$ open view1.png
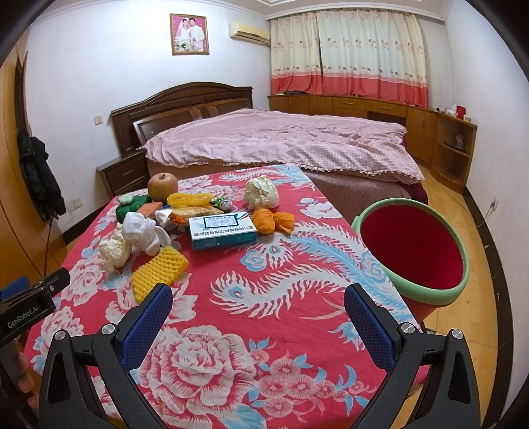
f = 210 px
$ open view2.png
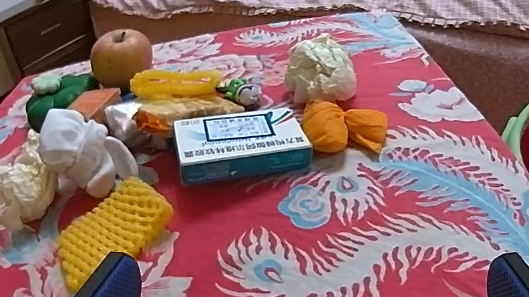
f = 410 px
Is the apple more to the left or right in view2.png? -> left
